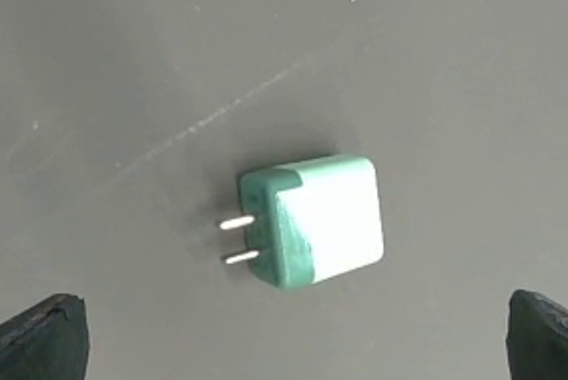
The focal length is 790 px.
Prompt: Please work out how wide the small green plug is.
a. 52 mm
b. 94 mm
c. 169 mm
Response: a

